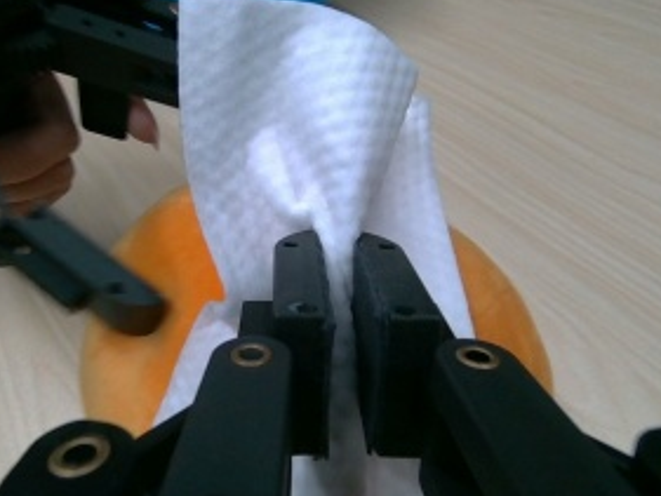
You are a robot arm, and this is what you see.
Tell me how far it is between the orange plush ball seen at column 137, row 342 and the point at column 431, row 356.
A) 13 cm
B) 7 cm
B
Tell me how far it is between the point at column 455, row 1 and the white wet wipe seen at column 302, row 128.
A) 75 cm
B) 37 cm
B
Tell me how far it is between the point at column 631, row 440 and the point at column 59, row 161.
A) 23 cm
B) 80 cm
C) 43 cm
A
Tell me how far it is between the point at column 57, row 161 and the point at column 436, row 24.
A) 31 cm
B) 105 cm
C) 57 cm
A
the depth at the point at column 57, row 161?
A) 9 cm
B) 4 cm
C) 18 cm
C
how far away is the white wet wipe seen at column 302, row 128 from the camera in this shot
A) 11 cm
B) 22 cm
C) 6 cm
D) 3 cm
A
